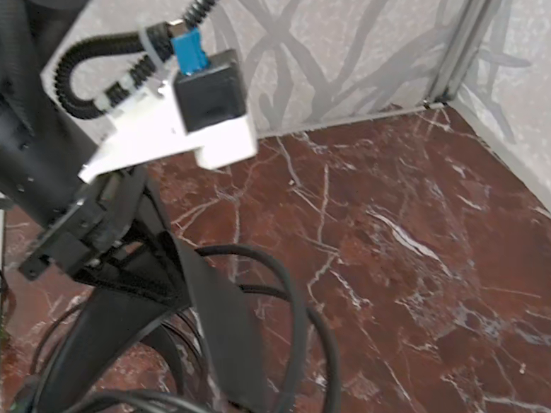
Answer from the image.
Looking at the surface at 200,90 and the surface at 547,42, the one further back is the surface at 547,42.
The z-distance from the camera to the surface at 326,141 is 80.0 cm.
The estimated distance from the surface at 200,90 to the surface at 468,399 is 45.4 cm.
Seen from the camera, the surface at 468,399 lies at a depth of 55.6 cm.
The distance from the surface at 326,141 to the surface at 60,13 is 63.3 cm.
Between the surface at 60,13 and the surface at 88,234, the one lying at greater depth is the surface at 88,234.
A string stretched from the surface at 547,42 to the surface at 88,234 would measure 72.8 cm.
The surface at 163,110 lies at roughly 23.9 cm from the camera.
